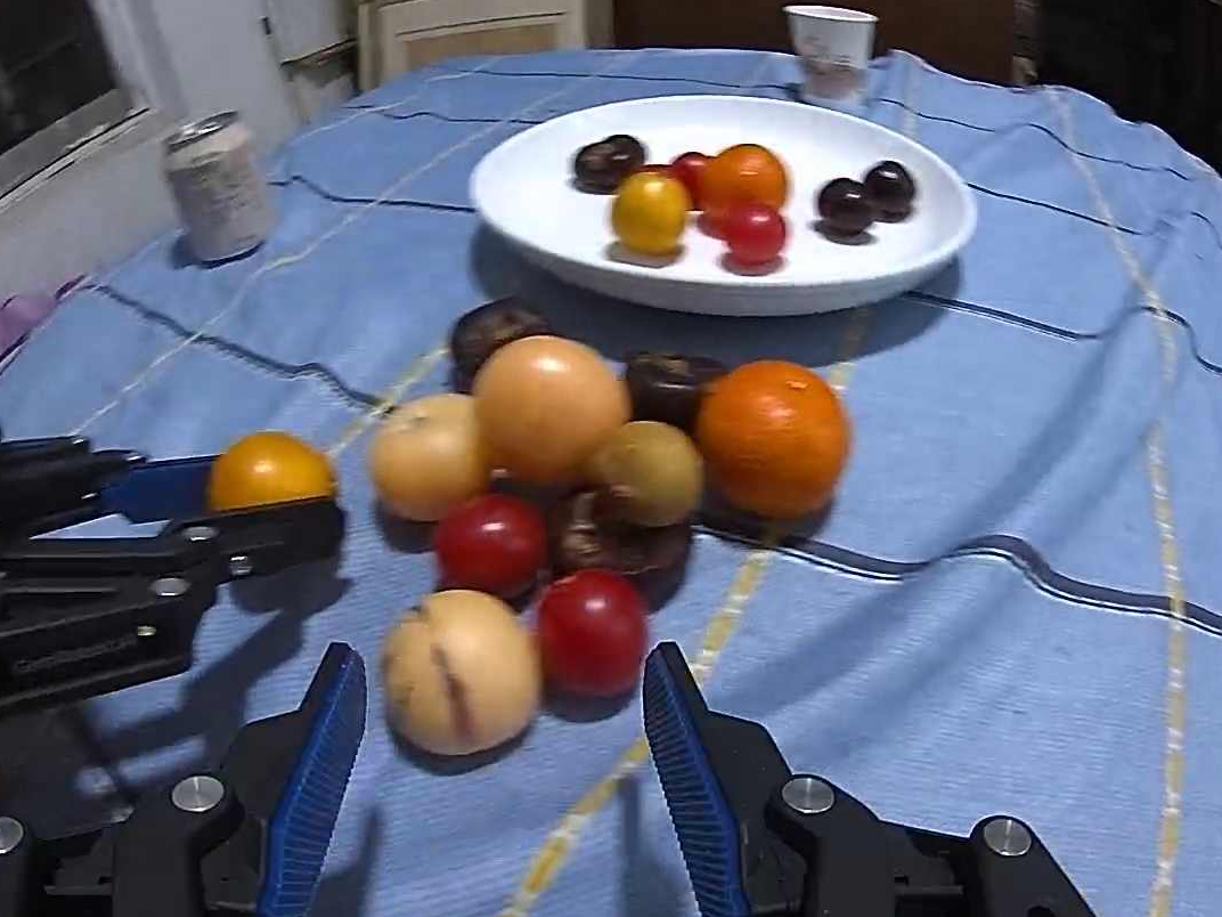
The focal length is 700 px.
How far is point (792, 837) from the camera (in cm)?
7.0
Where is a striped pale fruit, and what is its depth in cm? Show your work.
Pixel: (464, 671)
Opposite edges: (448, 591), (472, 753)
Size in pixels = sqrt((472 - 448)^2 + (753 - 591)^2) = 164 px
True size: about 3.9 cm
Depth = focal length * true size / size in pixels = 700 * 3.9 / 164 = 16.6 cm
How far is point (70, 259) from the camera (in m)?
1.142
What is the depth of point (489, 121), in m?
0.532
